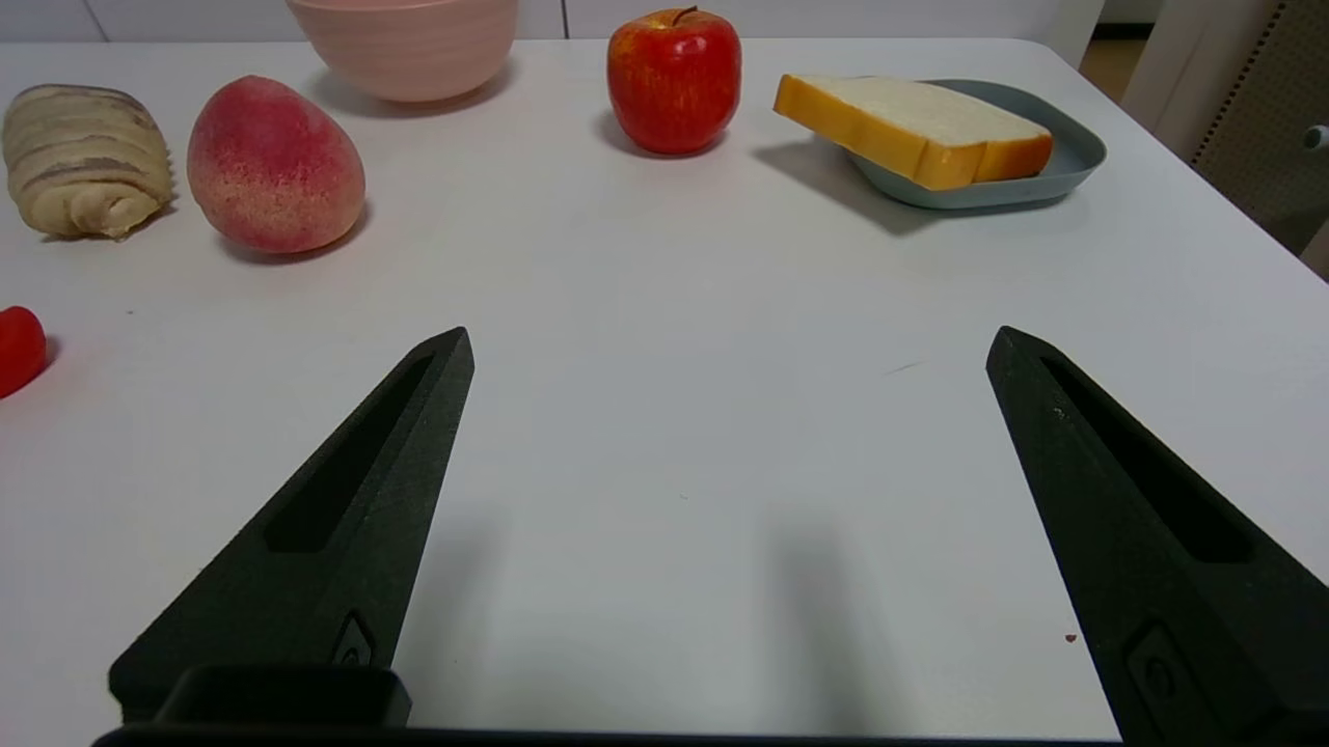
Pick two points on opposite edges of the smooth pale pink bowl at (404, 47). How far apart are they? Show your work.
True span ≈ 12.0 cm
Edges: (317, 51), (508, 51)
Apparent span = 508 − 317 = 191 px
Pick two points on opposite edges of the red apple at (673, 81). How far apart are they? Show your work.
True span ≈ 7.5 cm
Edges: (607, 81), (740, 81)
Apparent span = 740 − 607 = 133 px
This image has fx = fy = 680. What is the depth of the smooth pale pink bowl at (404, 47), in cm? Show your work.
Depth = focal length × true span ÷ apparent span = 680 × 12.0 ÷ 191 = 42.7 cm
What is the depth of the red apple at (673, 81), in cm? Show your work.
Depth = focal length × true span ÷ apparent span = 680 × 7.5 ÷ 133 = 38.3 cm
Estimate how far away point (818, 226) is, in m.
0.345
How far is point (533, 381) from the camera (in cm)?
26.5
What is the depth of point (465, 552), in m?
0.210
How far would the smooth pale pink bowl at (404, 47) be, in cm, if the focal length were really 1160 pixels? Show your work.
Depth = focal length × true span ÷ apparent span = 1160 × 12.0 ÷ 191 = 72.9 cm
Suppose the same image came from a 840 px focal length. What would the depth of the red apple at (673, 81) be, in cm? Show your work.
Depth = focal length × true span ÷ apparent span = 840 × 7.5 ÷ 133 = 47.4 cm
